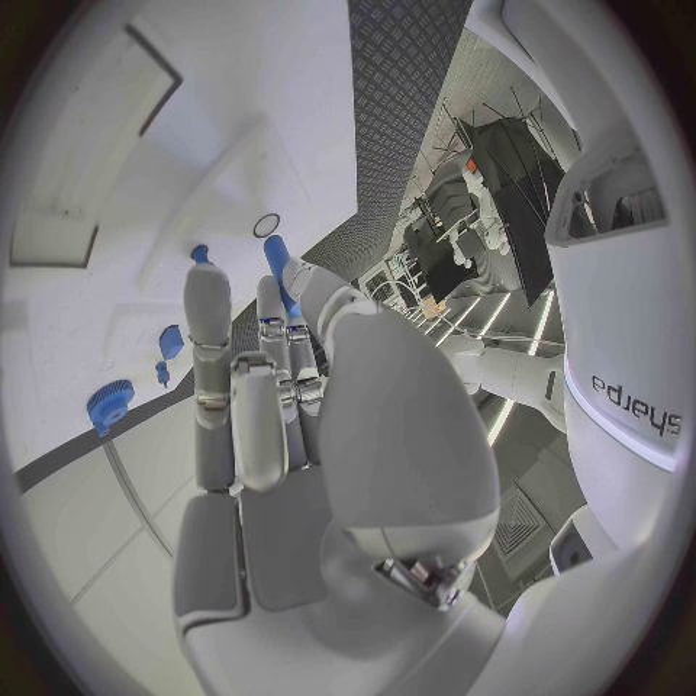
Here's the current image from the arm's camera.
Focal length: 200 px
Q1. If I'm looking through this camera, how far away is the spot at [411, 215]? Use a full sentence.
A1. The range from the camera to the spot at [411, 215] is 175.7 cm.

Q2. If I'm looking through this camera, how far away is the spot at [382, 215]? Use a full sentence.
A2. The range from the camera to the spot at [382, 215] is 27.8 cm.

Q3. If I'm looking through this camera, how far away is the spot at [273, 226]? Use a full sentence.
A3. The range from the camera to the spot at [273, 226] is 13.8 cm.

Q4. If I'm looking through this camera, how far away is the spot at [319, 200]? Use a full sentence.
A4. The range from the camera to the spot at [319, 200] is 15.2 cm.

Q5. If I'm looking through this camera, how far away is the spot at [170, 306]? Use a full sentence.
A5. The range from the camera to the spot at [170, 306] is 11.8 cm.

